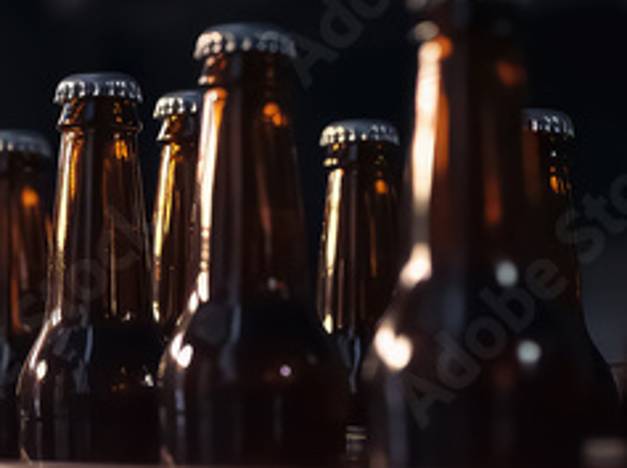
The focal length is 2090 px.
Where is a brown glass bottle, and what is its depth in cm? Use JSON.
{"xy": [474, 260], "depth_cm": 54.5}
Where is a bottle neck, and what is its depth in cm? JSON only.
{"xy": [469, 157], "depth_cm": 54.5}
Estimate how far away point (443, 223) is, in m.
0.549
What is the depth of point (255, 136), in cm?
61.9
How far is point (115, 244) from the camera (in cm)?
69.0
